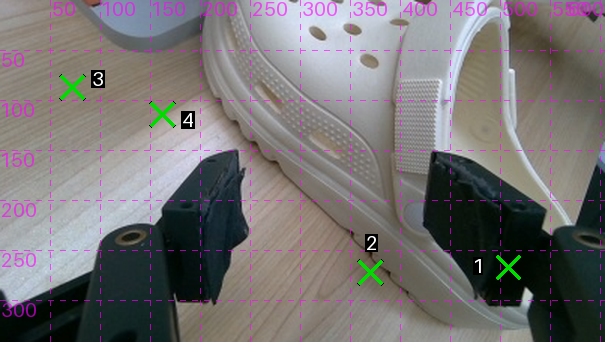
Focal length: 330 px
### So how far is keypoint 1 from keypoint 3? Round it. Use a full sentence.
The vector from keypoint 1 to keypoint 3 has a length of 0.20 m.

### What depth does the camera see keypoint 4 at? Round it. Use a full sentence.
The scene depth at keypoint 4 is 0.17 m.

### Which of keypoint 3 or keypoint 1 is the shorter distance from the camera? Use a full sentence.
Of keypoint 3 and keypoint 1, the one in front from the camera's view is keypoint 1.

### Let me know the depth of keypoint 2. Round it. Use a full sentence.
The range from the camera to keypoint 2 is 0.18 m.

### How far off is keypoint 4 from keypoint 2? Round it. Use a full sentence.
Keypoint 2 and keypoint 4 sit about 0.14 m from each other.

